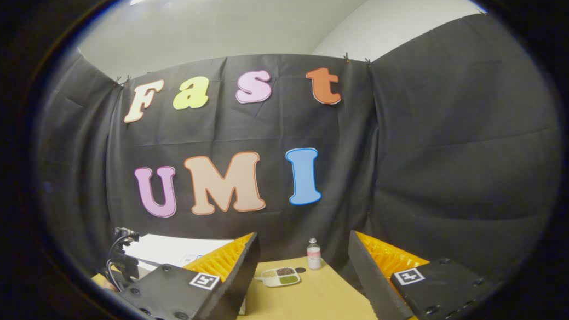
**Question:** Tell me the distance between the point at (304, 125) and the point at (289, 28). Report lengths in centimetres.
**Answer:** Around 210.8 cm.

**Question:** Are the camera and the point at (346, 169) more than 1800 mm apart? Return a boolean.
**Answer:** False

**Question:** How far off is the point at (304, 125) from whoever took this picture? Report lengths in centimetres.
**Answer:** That's 92.0 cm.

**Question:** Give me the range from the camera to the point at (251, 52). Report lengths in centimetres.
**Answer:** The point at (251, 52) sits about 235.2 cm away.

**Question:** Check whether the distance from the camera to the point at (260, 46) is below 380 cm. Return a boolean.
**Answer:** True

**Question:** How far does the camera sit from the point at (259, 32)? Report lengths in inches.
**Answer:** Estimated at 73.1 in.

